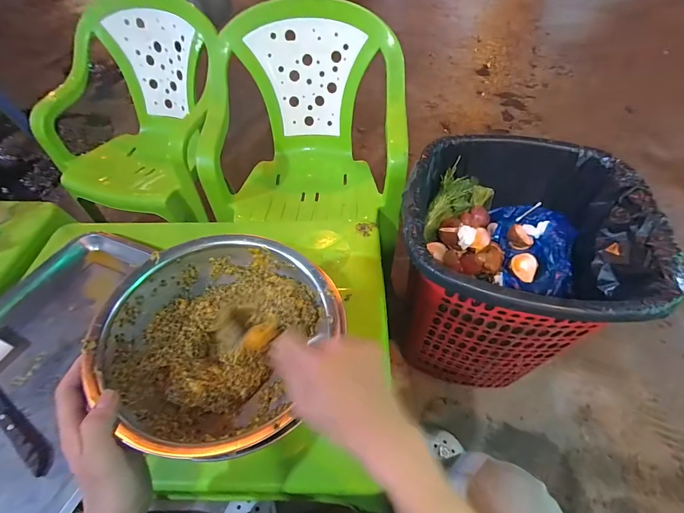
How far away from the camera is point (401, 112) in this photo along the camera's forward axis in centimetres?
86.1

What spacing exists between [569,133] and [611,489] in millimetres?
1526

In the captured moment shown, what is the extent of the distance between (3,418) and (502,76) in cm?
233.0

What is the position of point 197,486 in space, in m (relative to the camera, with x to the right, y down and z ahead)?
(-0.168, 0.267, 0.387)

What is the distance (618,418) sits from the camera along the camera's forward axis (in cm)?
84.2

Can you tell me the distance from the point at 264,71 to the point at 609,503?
1.335 metres

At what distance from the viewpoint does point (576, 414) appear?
85.4cm

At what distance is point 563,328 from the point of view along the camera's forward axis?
0.561 metres

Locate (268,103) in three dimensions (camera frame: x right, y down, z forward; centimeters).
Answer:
(-20.8, -43.4, 94.2)

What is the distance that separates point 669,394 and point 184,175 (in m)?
1.405

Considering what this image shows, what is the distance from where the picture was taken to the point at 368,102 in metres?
1.481

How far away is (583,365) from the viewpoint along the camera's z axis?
2.964 feet

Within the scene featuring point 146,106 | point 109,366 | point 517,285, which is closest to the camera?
point 109,366

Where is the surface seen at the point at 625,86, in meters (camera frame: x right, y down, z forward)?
(1.540, -0.923, 1.811)

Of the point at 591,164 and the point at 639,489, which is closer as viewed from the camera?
the point at 591,164

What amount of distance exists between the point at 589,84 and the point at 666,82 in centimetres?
37.7

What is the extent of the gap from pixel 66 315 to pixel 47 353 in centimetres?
6.1

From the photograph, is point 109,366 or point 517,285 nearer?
point 109,366

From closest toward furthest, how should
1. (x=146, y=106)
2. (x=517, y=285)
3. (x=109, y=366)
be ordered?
1. (x=109, y=366)
2. (x=517, y=285)
3. (x=146, y=106)

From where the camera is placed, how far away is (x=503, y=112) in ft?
5.552

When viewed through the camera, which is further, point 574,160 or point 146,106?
point 146,106

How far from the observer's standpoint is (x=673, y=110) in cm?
165.3

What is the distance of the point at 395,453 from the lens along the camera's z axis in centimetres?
26.4
